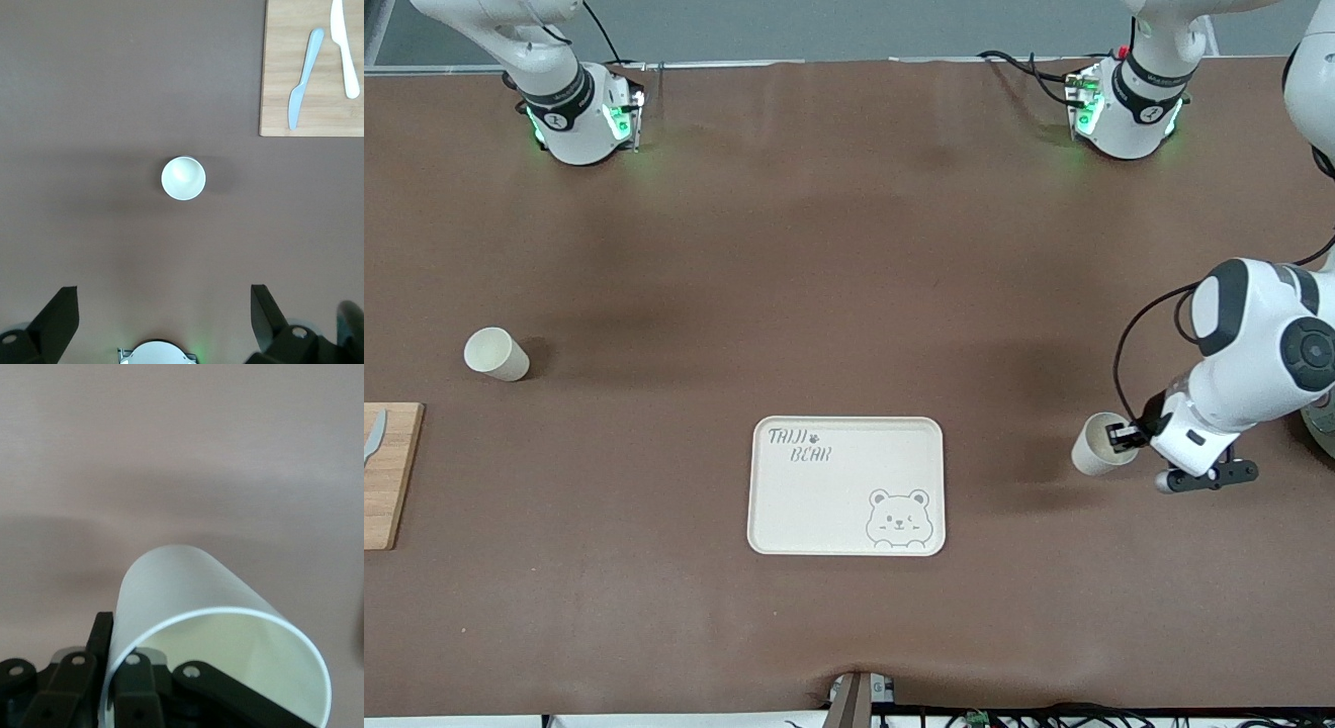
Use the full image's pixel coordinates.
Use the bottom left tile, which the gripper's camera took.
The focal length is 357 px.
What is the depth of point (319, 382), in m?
0.274
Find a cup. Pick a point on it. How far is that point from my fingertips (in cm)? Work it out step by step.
Where the fingertips would meet: pixel (114, 646), depth ≈ 16.4 cm
Cup: pixel (216, 640), depth ≈ 19.3 cm
Ahead = object depth - fingertip depth = 19.3 - 16.4 = 2.9 cm
Right of the fingertips ≈ 5.4 cm
Down from the fingertips ≈ 0.8 cm
Straight-line distance = √(ahead² + right² + down²) = √(2.9² + 5.4² + 0.8²) = 6.2 cm
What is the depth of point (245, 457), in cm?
27.4
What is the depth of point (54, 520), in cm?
25.8
